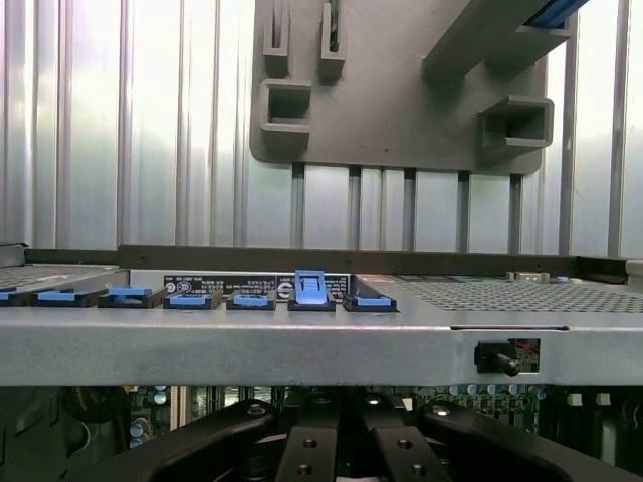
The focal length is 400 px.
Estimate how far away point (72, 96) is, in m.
0.263
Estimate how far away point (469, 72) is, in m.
0.278
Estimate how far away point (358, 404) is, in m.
0.109
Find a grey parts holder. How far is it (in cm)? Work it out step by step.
Pixel: (365, 55)
Edges: (253, 76), (543, 87)
Apparent span = √((543 − 253)² + (87 − 76)²) = 290 px
Real span ≈ 20.8 cm
Depth = focal length × real span / apparent span = 400 × 20.8 / 290 = 28.7 cm
